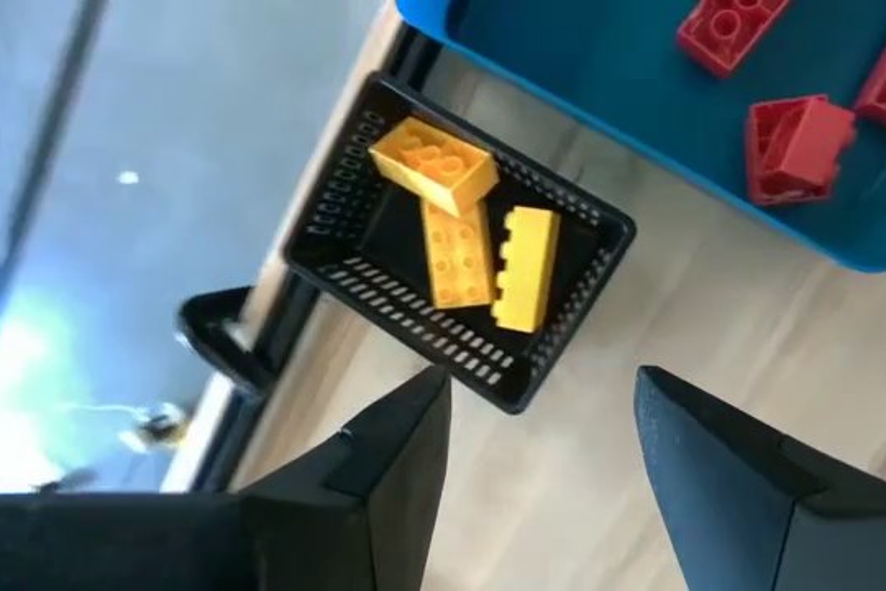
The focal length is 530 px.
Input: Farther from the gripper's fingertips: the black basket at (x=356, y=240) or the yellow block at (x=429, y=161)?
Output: the black basket
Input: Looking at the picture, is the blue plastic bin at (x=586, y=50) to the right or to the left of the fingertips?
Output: right
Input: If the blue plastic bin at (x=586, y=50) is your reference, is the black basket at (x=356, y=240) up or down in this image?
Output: down
